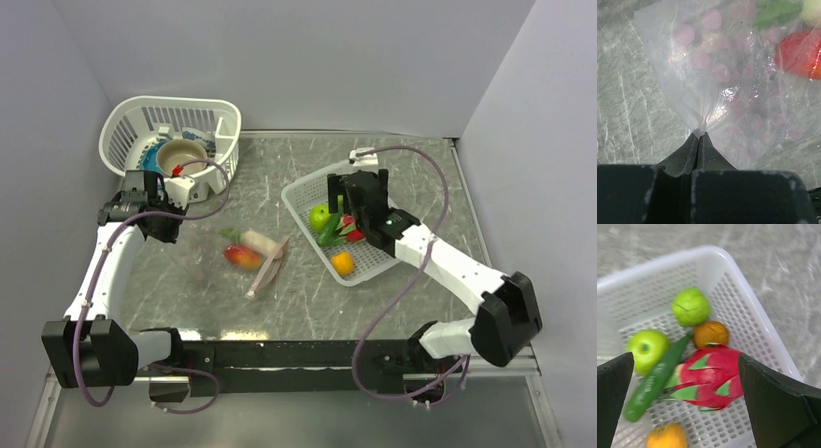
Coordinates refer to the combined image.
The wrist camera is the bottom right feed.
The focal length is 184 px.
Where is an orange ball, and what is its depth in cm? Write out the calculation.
Pixel: (711, 333)
Opposite edges: (693, 336), (729, 331)
Span in the image = √((729 - 693)² + (336 - 331)²) = 36 px
Physical span ≈ 6.3 cm
Depth = focal length · physical span / span in the image = 184 · 6.3 / 36 = 32.2 cm
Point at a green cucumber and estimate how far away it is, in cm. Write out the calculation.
Pixel: (655, 380)
Opposite edges: (629, 420), (684, 336)
Span in the image = √((684 - 629)² + (420 - 336)²) = 100 px
Physical span ≈ 14.8 cm
Depth = focal length · physical span / span in the image = 184 · 14.8 / 100 = 27.2 cm
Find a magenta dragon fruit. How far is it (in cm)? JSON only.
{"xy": [713, 375], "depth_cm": 24.2}
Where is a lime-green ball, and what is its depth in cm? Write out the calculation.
Pixel: (691, 306)
Opposite edges: (681, 291), (699, 323)
Span in the image = √((699 - 681)² + (323 - 291)²) = 37 px
Physical span ≈ 6.4 cm
Depth = focal length · physical span / span in the image = 184 · 6.4 / 37 = 31.8 cm
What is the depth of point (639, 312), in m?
0.344
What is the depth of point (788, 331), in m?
0.370
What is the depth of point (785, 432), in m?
0.073
